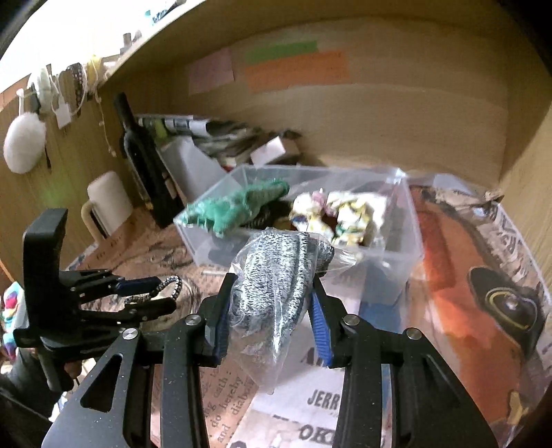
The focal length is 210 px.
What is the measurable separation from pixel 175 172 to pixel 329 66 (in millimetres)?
345

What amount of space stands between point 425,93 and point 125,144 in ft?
1.76

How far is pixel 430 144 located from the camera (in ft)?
0.90

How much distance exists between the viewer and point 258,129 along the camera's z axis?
42.0cm

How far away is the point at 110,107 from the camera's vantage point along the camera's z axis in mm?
318

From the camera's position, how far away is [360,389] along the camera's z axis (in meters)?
0.04

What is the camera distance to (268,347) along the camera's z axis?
0.09 m

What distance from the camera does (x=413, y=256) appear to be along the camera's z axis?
13.9cm

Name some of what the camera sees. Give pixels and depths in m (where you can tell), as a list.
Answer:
- clear plastic bin (396, 247)
- clear plastic bag (273, 276)
- dark wine bottle (137, 155): 0.321 m
- white mug (106, 203): 0.331 m

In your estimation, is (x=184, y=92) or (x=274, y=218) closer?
(x=274, y=218)

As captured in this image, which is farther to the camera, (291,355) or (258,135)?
(258,135)

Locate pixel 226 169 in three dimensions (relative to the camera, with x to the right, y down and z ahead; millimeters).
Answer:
(-87, -114, 393)

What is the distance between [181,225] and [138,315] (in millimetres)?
114

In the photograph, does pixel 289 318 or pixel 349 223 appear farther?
pixel 349 223

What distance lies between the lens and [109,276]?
0.606ft

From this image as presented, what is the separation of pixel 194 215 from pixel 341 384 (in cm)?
20.7

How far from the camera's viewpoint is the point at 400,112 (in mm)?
273

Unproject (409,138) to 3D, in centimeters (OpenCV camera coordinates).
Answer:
(24.3, -15.9, 29.2)
